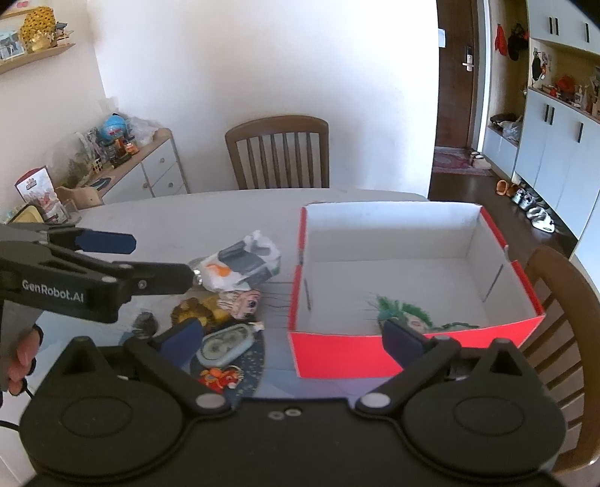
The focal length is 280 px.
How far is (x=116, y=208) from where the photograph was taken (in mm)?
672

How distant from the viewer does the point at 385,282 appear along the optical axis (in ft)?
1.257

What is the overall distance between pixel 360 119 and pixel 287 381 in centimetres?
105.9

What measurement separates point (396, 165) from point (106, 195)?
1.165m

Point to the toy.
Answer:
[405, 317]

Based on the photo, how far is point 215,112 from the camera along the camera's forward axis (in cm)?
105.9

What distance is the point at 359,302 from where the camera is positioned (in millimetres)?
363

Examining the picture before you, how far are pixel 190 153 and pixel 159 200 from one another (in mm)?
649

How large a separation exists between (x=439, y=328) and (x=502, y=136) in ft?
8.033

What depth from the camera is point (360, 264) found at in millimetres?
415

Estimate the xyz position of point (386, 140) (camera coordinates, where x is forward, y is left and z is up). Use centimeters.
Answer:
(108.5, -39.9, 48.9)

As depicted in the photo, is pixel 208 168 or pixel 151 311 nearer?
pixel 151 311

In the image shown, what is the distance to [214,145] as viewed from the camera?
3.818 ft

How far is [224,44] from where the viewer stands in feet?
2.783

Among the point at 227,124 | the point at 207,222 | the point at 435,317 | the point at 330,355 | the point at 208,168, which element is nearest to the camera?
the point at 330,355

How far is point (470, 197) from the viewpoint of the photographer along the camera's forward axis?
1.760 meters

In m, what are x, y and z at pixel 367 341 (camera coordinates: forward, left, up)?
(0.219, -0.062, -0.072)

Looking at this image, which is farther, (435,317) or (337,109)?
(337,109)

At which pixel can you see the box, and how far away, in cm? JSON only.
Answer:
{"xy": [337, 355], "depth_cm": 24.2}
